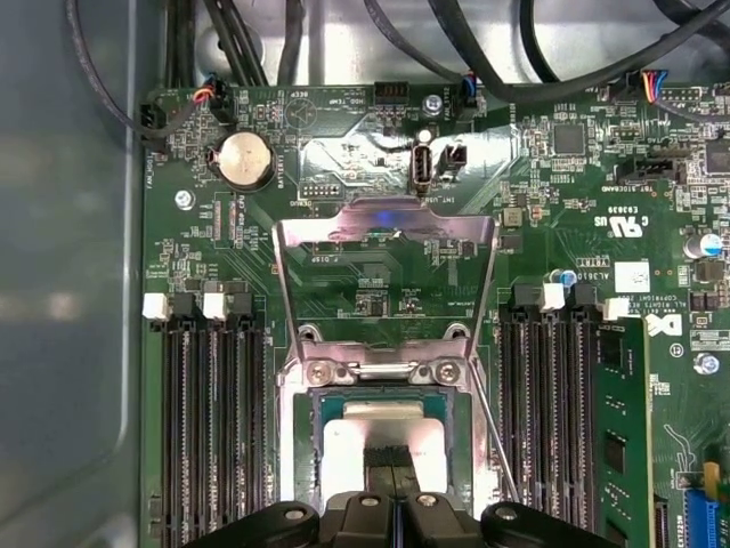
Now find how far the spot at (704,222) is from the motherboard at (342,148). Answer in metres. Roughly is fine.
approximately 0.14 metres
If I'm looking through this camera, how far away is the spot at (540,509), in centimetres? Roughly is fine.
approximately 16 centimetres
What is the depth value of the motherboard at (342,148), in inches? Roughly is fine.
approximately 7 inches
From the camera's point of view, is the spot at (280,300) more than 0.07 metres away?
yes
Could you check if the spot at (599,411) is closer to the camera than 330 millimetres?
yes
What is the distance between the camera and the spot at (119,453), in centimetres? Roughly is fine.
approximately 16 centimetres
